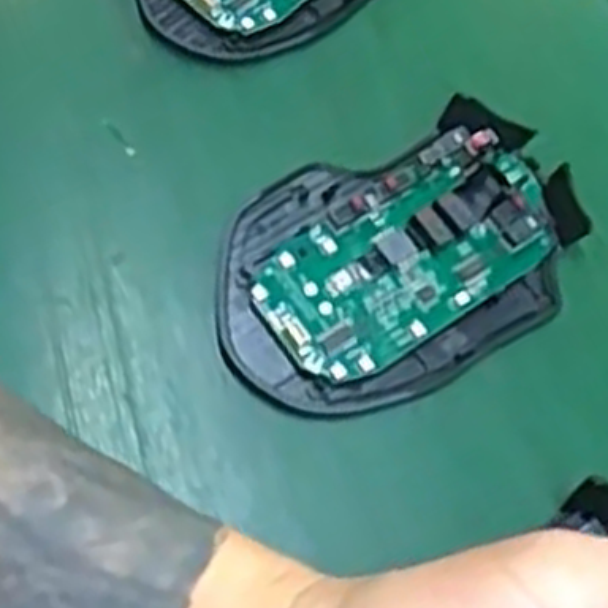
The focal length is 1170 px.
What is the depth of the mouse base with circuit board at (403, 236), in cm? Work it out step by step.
Opposite edges: (220, 351), (571, 181)
Real size ≈ 11.5 cm
Size in pixels = sqrt((571 - 220)^2 + (351 - 181)^2) = 390 px
Depth = focal length * real size / size in pixels = 1170 * 11.5 / 390 = 34.5 cm
